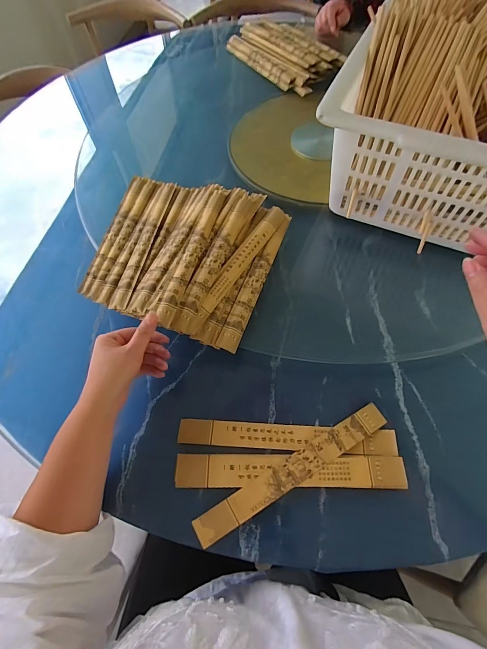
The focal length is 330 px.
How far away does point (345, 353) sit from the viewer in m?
0.468

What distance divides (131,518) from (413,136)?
54.9 centimetres

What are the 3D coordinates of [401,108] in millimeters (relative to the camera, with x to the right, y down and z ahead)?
(230, -316, 475)

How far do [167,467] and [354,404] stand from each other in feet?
0.854

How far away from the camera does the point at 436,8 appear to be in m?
0.469

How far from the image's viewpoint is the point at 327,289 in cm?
52.2

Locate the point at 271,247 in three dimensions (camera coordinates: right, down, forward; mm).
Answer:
(44, -122, 515)

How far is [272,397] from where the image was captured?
44.4 cm

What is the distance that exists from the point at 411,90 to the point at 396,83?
0.024 metres

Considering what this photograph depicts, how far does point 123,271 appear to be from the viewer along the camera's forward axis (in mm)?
502

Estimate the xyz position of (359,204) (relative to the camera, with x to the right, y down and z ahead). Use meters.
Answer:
(0.180, -0.187, 0.506)

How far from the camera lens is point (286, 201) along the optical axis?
1.968ft

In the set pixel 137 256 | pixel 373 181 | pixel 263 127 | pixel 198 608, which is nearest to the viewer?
pixel 198 608

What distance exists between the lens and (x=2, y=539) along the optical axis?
308mm

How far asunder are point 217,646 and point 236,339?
0.976ft

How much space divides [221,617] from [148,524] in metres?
0.146

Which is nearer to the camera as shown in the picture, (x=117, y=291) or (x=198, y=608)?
(x=198, y=608)

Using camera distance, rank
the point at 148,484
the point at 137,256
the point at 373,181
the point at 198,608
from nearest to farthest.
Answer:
the point at 198,608, the point at 148,484, the point at 373,181, the point at 137,256

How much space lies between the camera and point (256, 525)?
14.77 inches

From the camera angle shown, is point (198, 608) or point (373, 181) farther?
point (373, 181)

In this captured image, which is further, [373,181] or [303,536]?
[373,181]

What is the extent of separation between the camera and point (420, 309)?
0.499 metres

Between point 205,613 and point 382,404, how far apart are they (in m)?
0.300
